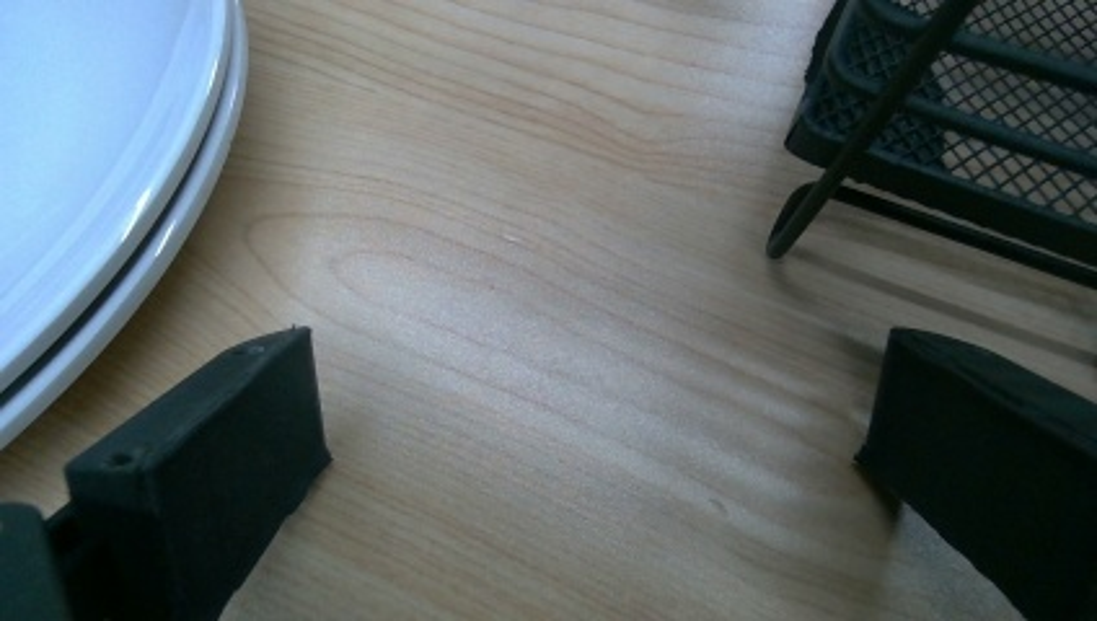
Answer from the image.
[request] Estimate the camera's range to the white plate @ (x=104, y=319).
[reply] Roughly 3.4 inches from the viewpoint.
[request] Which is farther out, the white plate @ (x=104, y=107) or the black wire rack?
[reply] That's the white plate.
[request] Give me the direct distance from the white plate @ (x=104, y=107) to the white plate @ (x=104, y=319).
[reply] Best guess: 2.6 inches.
